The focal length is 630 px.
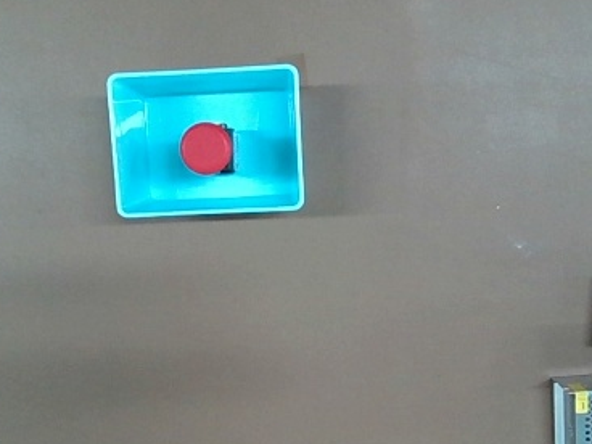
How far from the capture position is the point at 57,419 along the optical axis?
565mm

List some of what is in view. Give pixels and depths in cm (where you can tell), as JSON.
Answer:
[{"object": "cyan bin", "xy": [290, 152]}, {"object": "red button", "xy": [206, 147], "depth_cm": 46.4}]

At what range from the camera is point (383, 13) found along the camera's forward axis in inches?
20.87

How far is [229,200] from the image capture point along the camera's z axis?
537 millimetres

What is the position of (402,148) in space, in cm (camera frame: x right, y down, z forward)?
(9.1, -6.2, 53.8)

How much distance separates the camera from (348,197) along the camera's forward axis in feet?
1.781

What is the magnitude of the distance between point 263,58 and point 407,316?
256mm

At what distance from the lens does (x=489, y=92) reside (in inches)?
20.98

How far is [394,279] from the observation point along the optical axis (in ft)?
1.795

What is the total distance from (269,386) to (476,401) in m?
0.187

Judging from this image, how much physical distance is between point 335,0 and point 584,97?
0.225 meters

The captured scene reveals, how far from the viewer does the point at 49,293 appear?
0.555 m

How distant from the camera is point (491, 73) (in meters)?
0.532

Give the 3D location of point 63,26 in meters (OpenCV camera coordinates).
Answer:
(-0.199, -0.167, 0.537)

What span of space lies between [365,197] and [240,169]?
111 millimetres

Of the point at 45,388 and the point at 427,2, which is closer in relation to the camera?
the point at 427,2
